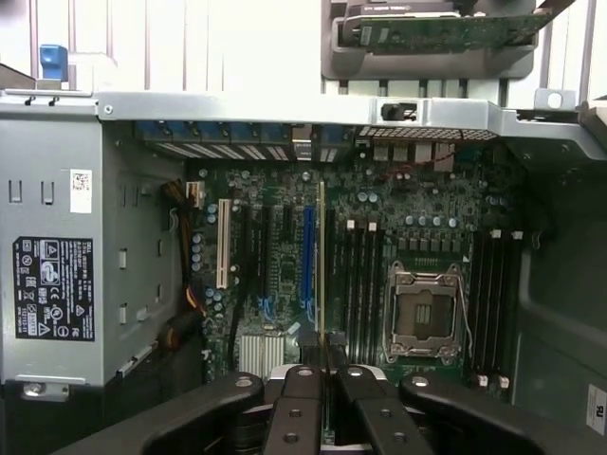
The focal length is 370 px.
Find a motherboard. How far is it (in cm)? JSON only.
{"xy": [384, 255], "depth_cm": 36.6}
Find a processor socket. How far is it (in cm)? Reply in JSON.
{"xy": [424, 302], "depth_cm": 36.5}
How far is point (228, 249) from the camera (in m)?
0.361
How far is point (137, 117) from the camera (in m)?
0.213
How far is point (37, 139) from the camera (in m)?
0.220
